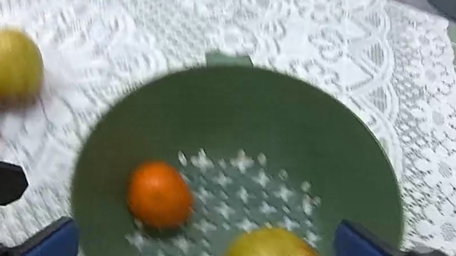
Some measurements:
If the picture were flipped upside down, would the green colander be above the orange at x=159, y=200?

no

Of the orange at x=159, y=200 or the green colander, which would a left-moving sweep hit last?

the orange

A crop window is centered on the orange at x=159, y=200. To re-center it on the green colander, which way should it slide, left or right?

right

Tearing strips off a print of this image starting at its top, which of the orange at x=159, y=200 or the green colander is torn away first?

the green colander

